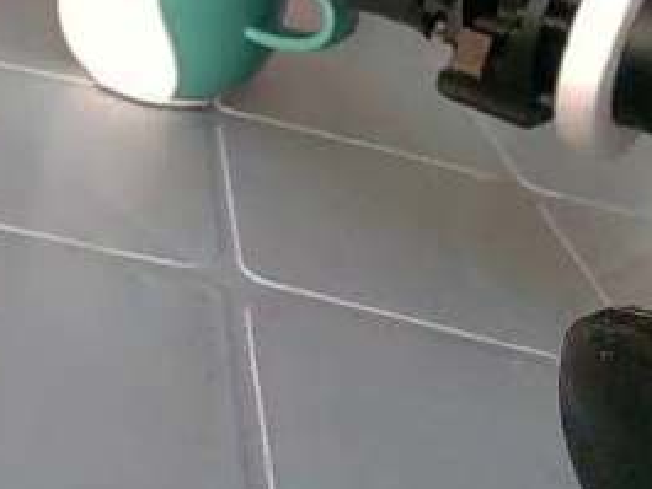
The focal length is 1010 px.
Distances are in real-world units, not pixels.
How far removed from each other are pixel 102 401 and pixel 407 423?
0.064 meters

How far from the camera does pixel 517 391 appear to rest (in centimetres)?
23.3

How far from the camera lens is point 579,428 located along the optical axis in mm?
101

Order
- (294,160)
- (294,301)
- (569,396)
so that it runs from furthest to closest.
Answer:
(294,160)
(294,301)
(569,396)

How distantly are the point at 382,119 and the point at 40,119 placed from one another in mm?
127

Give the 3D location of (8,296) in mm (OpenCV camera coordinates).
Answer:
(-71, 12, 216)

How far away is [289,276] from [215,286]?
2.2 centimetres

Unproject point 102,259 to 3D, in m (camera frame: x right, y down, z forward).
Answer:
(-0.055, 0.004, 0.240)

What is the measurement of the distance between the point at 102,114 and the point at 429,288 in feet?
0.397

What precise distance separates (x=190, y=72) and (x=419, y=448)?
0.161m

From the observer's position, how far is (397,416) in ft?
0.705

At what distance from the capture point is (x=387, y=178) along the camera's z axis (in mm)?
323

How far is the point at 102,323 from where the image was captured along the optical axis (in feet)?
0.709

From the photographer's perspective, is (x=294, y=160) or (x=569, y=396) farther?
(x=294, y=160)

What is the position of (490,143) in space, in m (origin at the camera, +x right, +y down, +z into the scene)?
(0.058, -0.036, 0.375)

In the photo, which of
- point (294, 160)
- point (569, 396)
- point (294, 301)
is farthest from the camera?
point (294, 160)

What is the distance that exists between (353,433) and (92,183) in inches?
4.41

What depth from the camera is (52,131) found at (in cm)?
29.5

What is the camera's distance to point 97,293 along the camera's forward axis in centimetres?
22.6

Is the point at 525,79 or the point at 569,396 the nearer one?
the point at 569,396

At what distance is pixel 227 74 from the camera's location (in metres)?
0.324

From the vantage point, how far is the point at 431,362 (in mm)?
236
